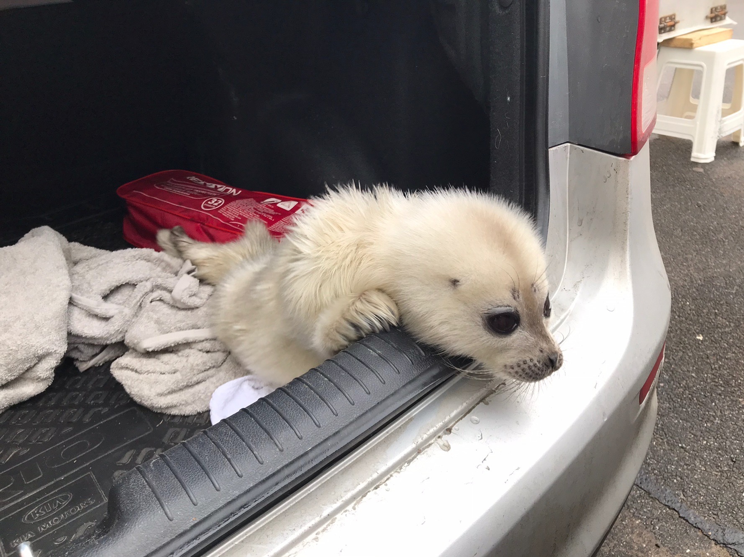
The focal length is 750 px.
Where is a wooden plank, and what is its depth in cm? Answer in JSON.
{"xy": [699, 38], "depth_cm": 221.4}
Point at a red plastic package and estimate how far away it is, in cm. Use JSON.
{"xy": [199, 208], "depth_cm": 150.5}
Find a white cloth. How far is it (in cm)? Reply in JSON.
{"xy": [236, 396], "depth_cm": 112.3}
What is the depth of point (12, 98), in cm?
144.3
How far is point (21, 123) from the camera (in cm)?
147.1
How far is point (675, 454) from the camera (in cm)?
126.9
